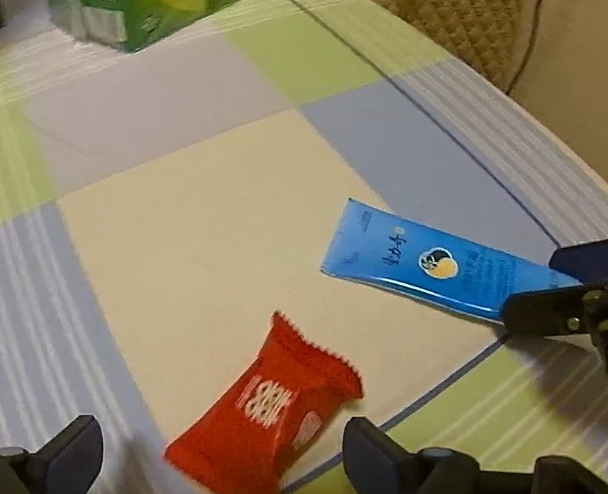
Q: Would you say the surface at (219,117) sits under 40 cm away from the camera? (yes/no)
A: Yes.
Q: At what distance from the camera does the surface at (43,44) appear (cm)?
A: About 33.6 cm.
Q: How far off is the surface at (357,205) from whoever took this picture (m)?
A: About 0.267 m.
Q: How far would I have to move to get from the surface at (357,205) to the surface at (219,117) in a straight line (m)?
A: About 0.096 m.
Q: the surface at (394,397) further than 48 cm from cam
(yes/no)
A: No.
